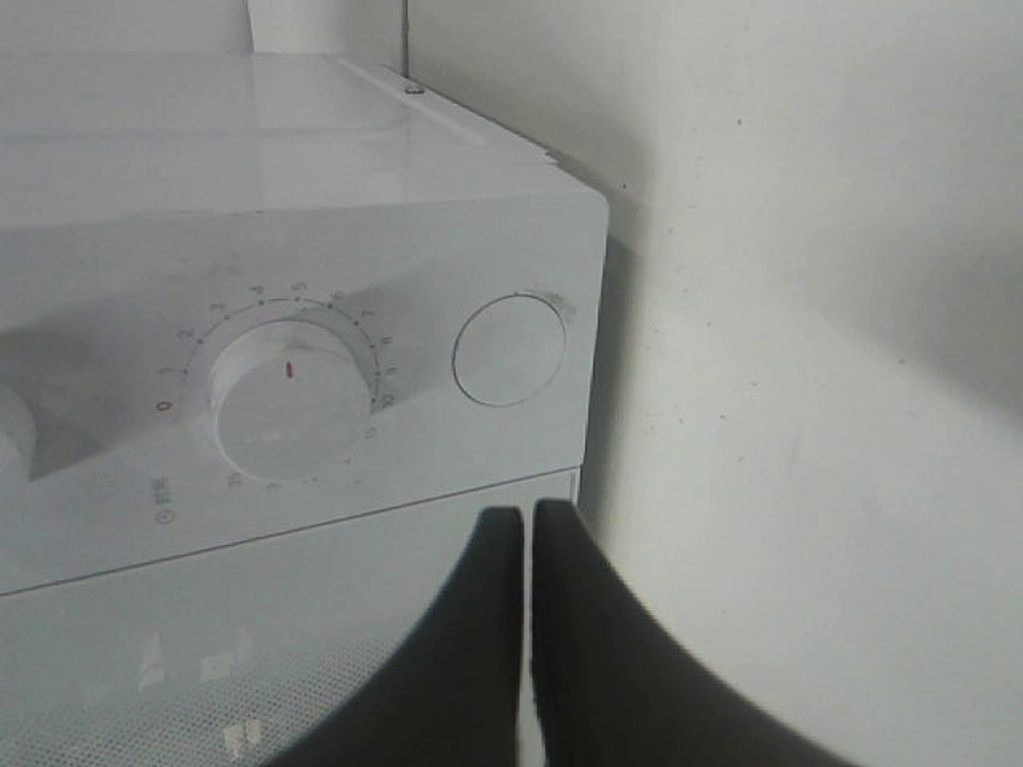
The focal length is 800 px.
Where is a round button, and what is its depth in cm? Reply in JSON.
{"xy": [509, 345], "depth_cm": 22.9}
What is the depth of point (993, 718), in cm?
14.7
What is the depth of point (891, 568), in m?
0.167
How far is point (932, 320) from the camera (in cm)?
15.5
